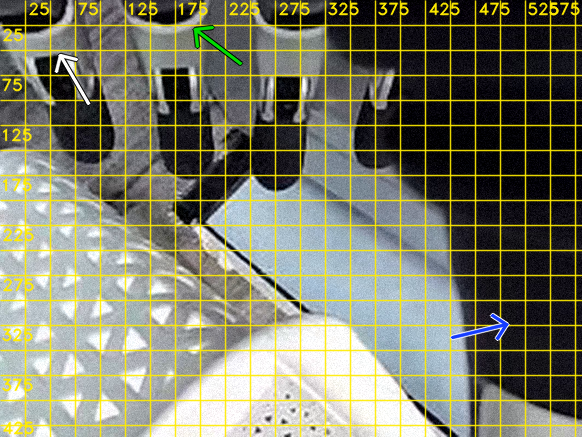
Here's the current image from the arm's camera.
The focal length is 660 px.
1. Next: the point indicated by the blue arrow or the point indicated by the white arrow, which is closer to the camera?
Looking at the point indicated by the blue arrow and the point indicated by the white arrow, what sits nearer the lens is the point indicated by the blue arrow.
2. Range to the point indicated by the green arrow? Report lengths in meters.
The point indicated by the green arrow sits 0.141 meters from the camera.
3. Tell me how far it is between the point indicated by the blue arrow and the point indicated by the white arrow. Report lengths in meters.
The straight-line distance between the point indicated by the blue arrow and the point indicated by the white arrow is 0.108 meters.
